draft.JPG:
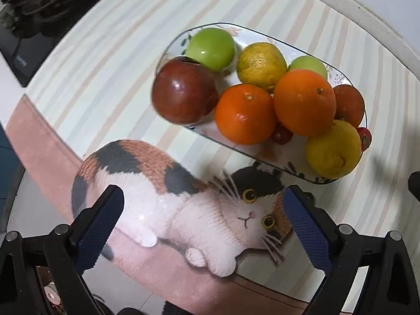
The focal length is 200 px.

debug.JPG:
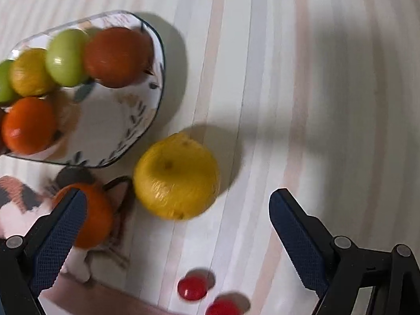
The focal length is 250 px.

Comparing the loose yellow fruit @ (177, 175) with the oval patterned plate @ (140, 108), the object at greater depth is the oval patterned plate.
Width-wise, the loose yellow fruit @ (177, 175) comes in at 0.058m.
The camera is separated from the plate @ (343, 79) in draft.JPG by 0.222m.
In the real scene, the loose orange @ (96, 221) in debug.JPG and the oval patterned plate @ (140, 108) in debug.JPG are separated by 0.108m, point to point.
